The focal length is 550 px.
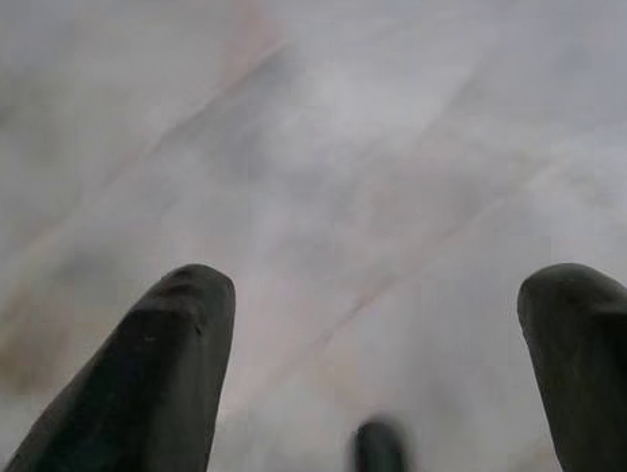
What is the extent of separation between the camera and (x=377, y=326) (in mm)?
670

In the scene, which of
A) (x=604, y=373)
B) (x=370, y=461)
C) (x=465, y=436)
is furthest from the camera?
(x=465, y=436)

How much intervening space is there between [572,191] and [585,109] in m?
0.131

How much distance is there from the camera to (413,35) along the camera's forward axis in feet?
2.519

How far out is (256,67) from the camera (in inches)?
29.66

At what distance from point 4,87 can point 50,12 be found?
0.402 feet

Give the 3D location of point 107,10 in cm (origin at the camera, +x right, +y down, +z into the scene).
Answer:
(-28.7, -31.5, 79.6)

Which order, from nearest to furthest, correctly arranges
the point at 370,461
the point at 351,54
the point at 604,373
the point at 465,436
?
the point at 604,373 < the point at 370,461 < the point at 465,436 < the point at 351,54

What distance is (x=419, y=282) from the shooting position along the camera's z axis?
67.6 centimetres

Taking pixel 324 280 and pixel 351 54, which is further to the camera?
pixel 351 54

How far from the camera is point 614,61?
0.780 metres

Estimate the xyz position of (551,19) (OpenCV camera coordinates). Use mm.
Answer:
(341, -309, 784)

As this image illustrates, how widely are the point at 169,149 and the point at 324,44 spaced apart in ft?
0.827

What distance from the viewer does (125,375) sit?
0.204 feet

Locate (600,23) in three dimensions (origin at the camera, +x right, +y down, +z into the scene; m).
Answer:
(0.415, -0.306, 0.788)

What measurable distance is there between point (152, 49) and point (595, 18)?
0.632m

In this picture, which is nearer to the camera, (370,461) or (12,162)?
(370,461)

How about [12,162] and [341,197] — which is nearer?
[341,197]

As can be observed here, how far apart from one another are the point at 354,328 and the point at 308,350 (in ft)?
0.202

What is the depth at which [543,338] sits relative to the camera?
9.3 cm

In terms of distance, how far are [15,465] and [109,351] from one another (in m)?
0.015

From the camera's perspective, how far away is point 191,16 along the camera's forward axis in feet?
2.572

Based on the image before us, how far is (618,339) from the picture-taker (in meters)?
0.068
